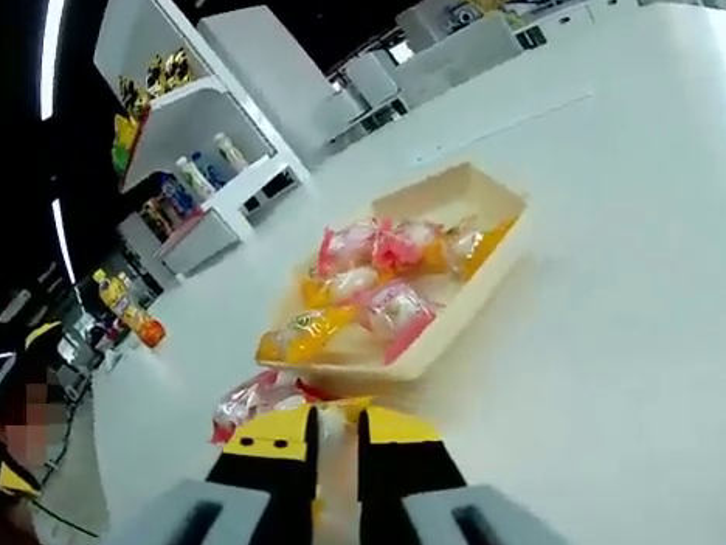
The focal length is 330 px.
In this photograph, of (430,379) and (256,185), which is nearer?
(430,379)

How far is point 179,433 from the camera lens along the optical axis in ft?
0.844

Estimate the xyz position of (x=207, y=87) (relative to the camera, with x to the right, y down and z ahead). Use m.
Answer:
(-0.517, -0.618, 0.880)

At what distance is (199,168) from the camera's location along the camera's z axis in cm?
113.9

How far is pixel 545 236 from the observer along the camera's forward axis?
0.179 meters

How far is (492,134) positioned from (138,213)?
7.196m

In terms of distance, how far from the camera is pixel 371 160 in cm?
68.1

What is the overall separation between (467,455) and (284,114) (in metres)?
2.875

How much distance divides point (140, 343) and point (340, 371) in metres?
0.947

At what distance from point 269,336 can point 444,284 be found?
117mm

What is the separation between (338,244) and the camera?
25.3 cm

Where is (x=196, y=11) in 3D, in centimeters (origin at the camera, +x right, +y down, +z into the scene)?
(-160.8, -257.0, 214.4)

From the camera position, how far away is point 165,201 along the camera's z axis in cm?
120.2

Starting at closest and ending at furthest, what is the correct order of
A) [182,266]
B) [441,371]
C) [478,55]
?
1. [441,371]
2. [478,55]
3. [182,266]

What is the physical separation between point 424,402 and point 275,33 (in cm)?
372.8

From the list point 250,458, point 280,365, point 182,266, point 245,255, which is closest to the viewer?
point 250,458

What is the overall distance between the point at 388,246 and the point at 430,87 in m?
0.940

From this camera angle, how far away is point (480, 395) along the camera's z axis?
0.434ft

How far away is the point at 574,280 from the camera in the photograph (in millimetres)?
141

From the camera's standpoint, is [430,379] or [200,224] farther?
[200,224]

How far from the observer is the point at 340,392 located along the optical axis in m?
0.175

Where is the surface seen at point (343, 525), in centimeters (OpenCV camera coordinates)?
(-0.6, 11.3, 11.3)

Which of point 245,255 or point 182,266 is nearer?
point 245,255
